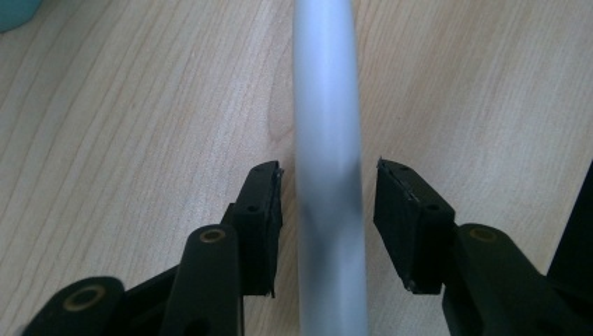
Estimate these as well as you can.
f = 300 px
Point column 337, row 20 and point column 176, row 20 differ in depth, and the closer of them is point column 337, row 20.
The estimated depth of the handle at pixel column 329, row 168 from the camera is nine centimetres.
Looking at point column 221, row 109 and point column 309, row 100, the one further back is point column 221, row 109.
